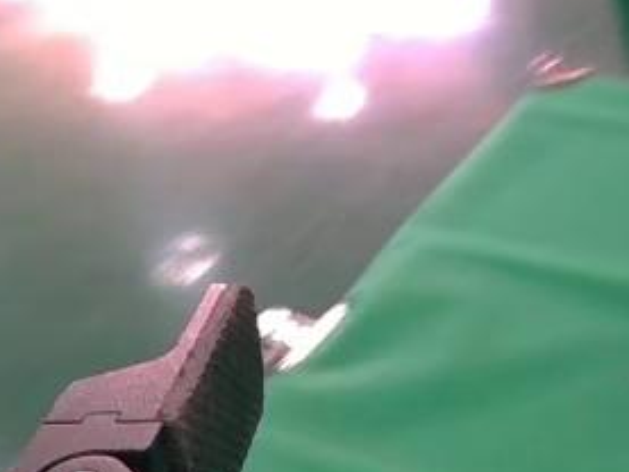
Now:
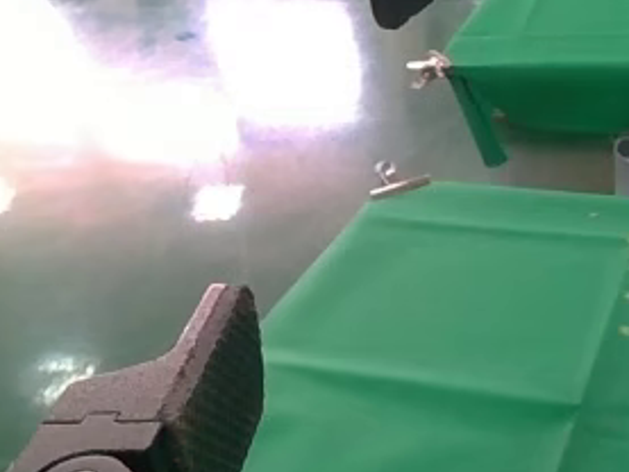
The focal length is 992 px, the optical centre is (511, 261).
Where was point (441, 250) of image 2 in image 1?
[600, 145]
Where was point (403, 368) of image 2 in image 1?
[562, 257]
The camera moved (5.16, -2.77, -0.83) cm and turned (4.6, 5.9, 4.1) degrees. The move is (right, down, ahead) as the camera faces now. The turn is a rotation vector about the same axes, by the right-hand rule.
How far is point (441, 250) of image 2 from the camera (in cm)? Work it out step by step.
In image 1: (600, 145)
Lens distortion: small
Without the rotation = (600, 145) rotated by (-4.6, -5.9, -4.1) degrees = (492, 223)
Shift in x = 492 - 441 = 51 px
Pixels from centre = 492 - 511 = -19 px
Depth = (focal length * move right - pixels from centre * move ahead) / shift = (992 * 5.16 - (-19) * (-0.83)) / 51 = (5118.72 - 15.77) / 51 = 5102.95 / 51 = 100.1 cm
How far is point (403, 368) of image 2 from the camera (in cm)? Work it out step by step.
In image 1: (562, 257)
Lens distortion: small
Without the rotation = (562, 257) rotated by (-4.6, -5.9, -4.1) degrees = (462, 337)
Shift in x = 462 - 403 = 59 px
Pixels from centre = 462 - 511 = -49 px
Depth = (focal length * move right - pixels from centre * move ahead) / shift = (992 * 5.16 - (-49) * (-0.83)) / 59 = (5118.72 - 40.67) / 59 = 5078.05 / 59 = 86.1 cm
